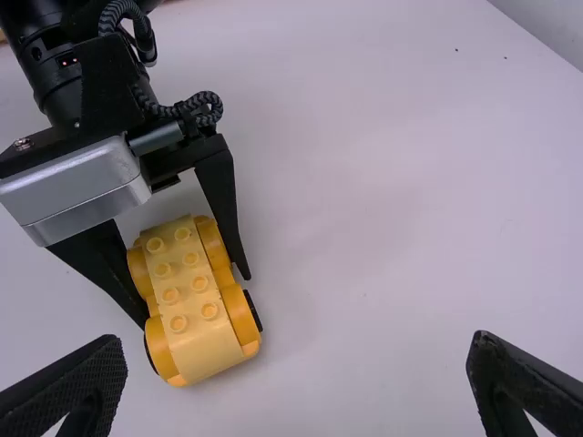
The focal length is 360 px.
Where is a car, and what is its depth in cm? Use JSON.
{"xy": [196, 296], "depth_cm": 19.1}
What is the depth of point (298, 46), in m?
0.359
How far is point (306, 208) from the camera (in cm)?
26.6
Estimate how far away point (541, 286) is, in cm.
23.7
